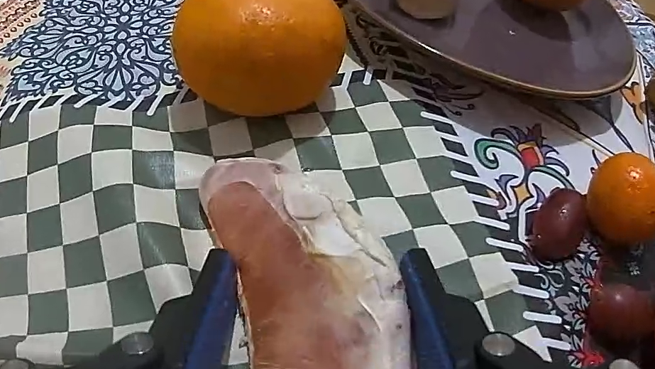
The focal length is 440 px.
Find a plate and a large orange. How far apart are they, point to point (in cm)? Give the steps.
Plate: at (533, 48), depth ≈ 20.8 cm
Large orange: at (260, 41), depth ≈ 13.4 cm
Difference in the image plane ≈ 13.4 cm
Depth difference = 20.8 − 13.4 = 7.4 cm
Total distance = √(difference in the image plane² + depth difference²) = √(13.4² + 7.4²) = 15.3 cm
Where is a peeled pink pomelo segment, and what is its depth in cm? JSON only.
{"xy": [327, 368], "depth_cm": 9.2}
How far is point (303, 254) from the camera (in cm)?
10.8
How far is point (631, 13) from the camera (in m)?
0.299
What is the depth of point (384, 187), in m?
0.152
